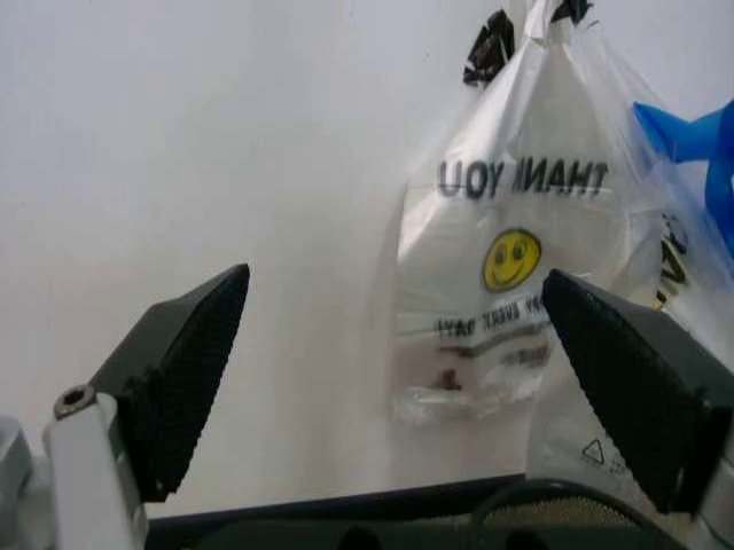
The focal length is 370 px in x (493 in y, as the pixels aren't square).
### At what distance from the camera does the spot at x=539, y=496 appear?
62.3 centimeters

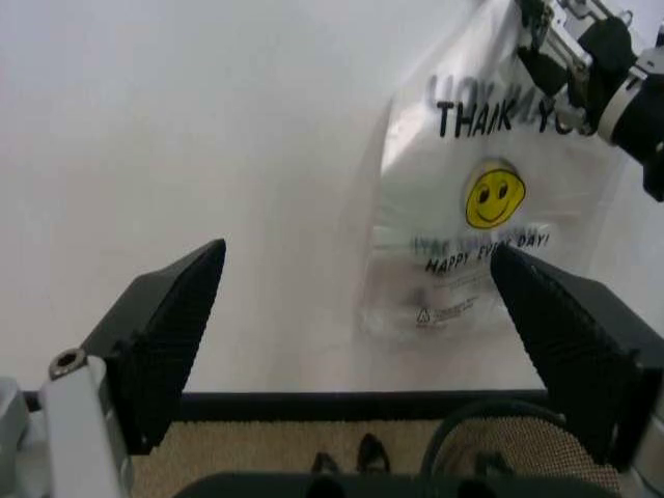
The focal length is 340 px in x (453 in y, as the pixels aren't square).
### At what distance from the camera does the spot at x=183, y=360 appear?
9.8 centimeters

